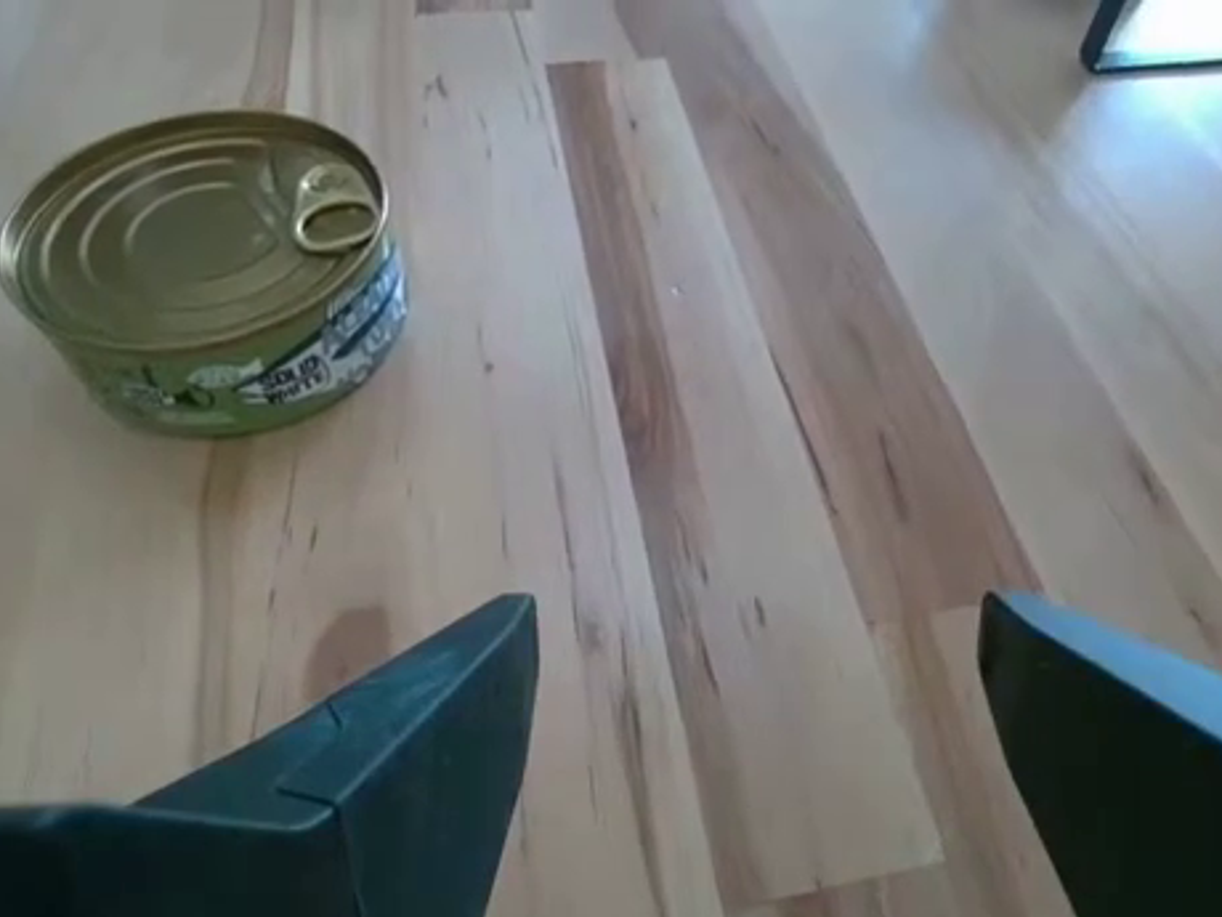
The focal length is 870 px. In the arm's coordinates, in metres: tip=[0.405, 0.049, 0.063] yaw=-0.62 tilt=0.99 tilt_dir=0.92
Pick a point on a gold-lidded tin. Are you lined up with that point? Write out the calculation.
Gold-lidded tin: pixel (203, 261)
Going straight down, the gripper lands at: (728, 793)
Error right in the image ≈ -0.121 m
Error up in the image ≈ 0.108 m
Image right, in the arm's axes = (cos(yaw), sin(yaw)) = (cos(-0.62), sin(-0.62)) = (0.814, -0.581)
Image up, in the arm's axes = (-sin(yaw), cos(yaw)) = (0.581, 0.814)
Move = error right · image right + error up · image up = -0.121 · (0.814, -0.581) + 0.108 · (0.581, 0.814) = (-0.036, 0.158) m
New position = tip + move = (0.405, 0.049) + (-0.036, 0.158) = (0.369, 0.207) m
Length of the move = √((-0.036)² + 0.158²) = 0.162 m
Lined up (within 0.02 m)? 0.162 ≥ 0.02, so no
